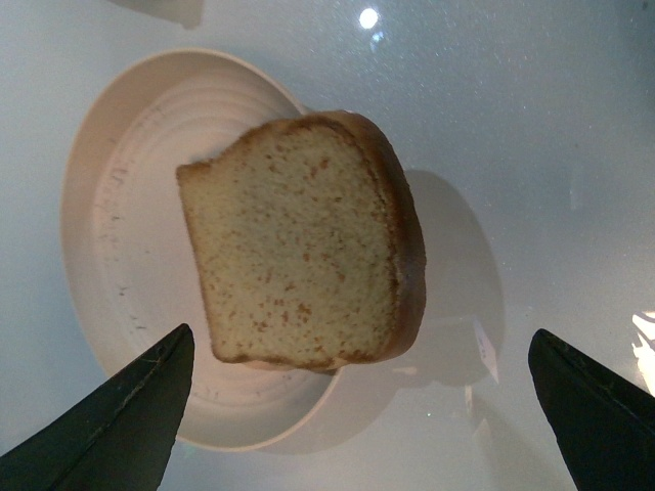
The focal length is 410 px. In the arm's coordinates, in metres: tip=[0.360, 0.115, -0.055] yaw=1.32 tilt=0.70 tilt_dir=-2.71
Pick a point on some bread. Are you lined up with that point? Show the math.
Bread: pixel (305, 235)
Where the gripper would land if lowered vertically: (412, 315)
Error right in the image ≈ -0.046 m
Error up in the image ≈ 0.028 m
Image right, in the arm's axes = (cos(yaw), sin(yaw)) = (cos(1.32), sin(1.32)) = (0.248, 0.969)
Image up, in the arm's axes = (-sin(yaw), cos(yaw)) = (-0.969, 0.248)
Move = error right × image right + error up × image up = -0.046 × (0.248, 0.969) + 0.028 × (-0.969, 0.248) = (-0.039, -0.038) m
Goal = tip + move = (0.360, 0.115) + (-0.039, -0.038) = (0.321, 0.077) m
Length of the move = √((-0.039)² + (-0.038)²) = 0.054 m
Lined up (within 0.02 m)? 0.054 ≥ 0.02, so no
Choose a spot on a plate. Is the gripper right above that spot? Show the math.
Plate: pixel (176, 107)
Where the gripper would land if lowered vertically: (412, 315)
Error right in the image ≈ -0.156 m
Error up in the image ≈ 0.107 m
Image right, in the arm's axes = (cos(yaw), sin(yaw)) = (cos(1.32), sin(1.32)) = (0.248, 0.969)
Image up, in the arm's axes = (-sin(yaw), cos(yaw)) = (-0.969, 0.248)
Move = error right × image right + error up × image up = -0.156 × (0.248, 0.969) + 0.107 × (-0.969, 0.248) = (-0.142, -0.125) m
Goal = tip + move = (0.360, 0.115) + (-0.142, -0.125) = (0.218, -0.010) m
Length of the move = √((-0.142)² + (-0.125)²) = 0.189 m
Lined up (within 0.02 m)? 0.189 ≥ 0.02, so no
